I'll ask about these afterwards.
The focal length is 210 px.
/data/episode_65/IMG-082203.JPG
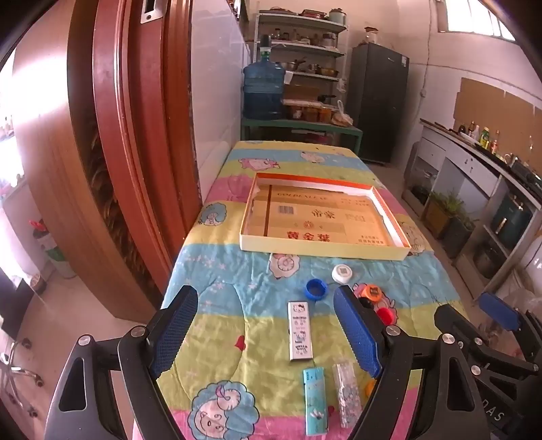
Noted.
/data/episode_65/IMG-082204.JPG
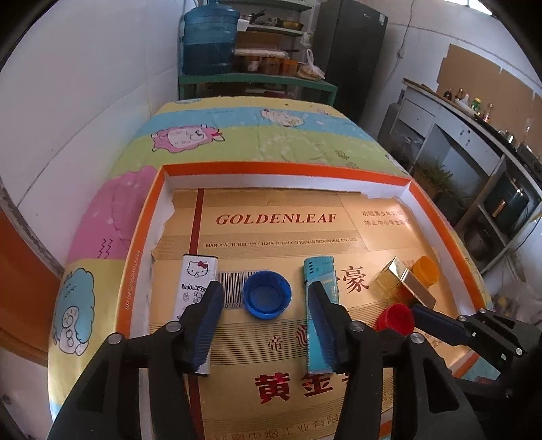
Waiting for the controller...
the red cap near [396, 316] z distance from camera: 0.13 m
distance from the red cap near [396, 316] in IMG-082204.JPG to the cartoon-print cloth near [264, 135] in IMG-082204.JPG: 0.30 m
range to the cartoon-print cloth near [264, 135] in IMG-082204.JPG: 0.31 m
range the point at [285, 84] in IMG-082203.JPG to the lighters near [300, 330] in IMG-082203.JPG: 1.43 m
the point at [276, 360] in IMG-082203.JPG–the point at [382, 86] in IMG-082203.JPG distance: 2.58 m
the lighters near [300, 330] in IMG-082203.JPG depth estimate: 0.23 m
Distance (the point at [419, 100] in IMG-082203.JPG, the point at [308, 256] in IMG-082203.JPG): 2.61 m
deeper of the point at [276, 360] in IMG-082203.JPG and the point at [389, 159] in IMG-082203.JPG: the point at [389, 159] in IMG-082203.JPG
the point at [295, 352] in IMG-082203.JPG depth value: 0.20 m
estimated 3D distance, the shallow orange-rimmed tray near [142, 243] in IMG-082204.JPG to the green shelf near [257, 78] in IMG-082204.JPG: 1.00 m
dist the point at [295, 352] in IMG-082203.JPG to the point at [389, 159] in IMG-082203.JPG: 2.72 m
